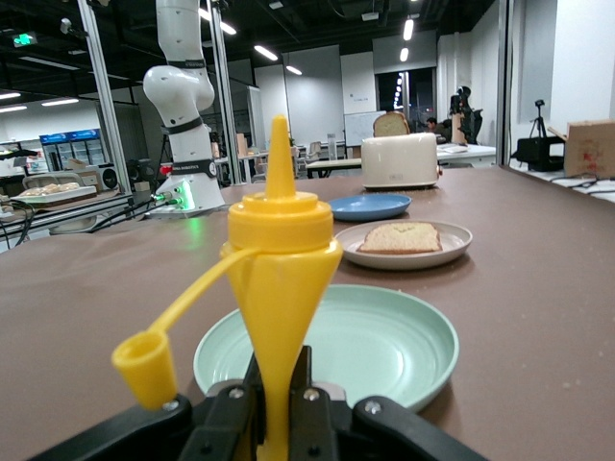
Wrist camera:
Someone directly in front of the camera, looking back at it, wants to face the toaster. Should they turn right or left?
left
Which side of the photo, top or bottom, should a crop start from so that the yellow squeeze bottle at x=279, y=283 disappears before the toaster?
bottom
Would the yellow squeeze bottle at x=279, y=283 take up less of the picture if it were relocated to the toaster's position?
yes
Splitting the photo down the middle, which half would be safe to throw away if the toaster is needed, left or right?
left
